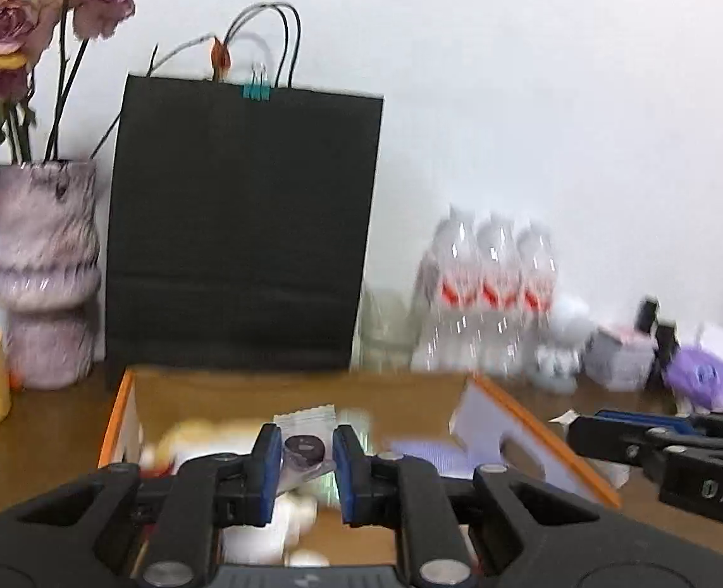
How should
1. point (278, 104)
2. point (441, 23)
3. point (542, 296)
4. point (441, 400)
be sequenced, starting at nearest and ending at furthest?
point (278, 104) → point (441, 400) → point (441, 23) → point (542, 296)

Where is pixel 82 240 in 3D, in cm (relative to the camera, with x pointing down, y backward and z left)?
(-5.7, -41.2, 27.7)

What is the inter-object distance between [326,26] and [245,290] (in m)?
0.330

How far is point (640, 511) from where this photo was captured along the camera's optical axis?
36.9cm

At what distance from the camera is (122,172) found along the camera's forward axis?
0.389m

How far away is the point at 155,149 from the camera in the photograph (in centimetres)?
39.5

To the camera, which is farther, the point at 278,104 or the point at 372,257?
the point at 372,257

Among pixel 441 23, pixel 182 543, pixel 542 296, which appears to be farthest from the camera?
pixel 542 296

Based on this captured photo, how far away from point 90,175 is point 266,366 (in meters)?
0.269

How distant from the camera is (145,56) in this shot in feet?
1.491

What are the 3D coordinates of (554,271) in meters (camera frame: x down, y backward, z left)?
(-0.034, -0.616, -0.268)

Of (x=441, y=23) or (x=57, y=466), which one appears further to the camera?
(x=441, y=23)

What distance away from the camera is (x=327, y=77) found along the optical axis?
0.519 metres

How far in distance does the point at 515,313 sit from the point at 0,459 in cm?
60.9

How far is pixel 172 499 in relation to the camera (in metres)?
0.076

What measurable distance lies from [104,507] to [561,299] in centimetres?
66.6

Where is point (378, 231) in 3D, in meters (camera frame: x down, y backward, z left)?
(-0.078, -0.590, -0.022)

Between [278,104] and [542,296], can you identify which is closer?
[278,104]

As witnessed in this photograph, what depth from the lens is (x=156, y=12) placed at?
1.452 feet

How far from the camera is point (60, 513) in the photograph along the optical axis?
0.221 ft

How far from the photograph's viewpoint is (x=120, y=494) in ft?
0.243

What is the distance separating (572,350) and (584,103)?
36.7cm

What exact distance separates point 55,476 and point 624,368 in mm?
764
